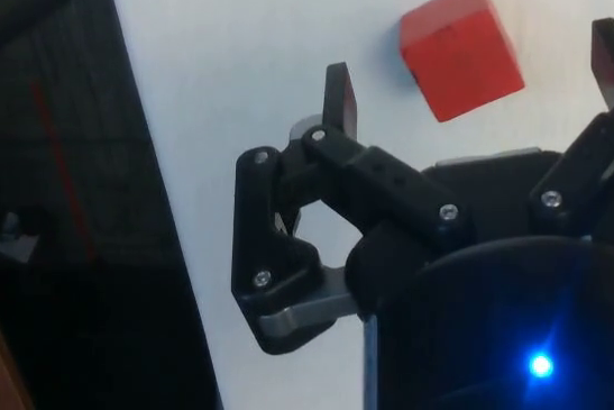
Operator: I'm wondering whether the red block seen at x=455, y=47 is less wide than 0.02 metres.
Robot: no
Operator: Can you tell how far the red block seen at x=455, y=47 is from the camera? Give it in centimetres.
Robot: 33.5 centimetres
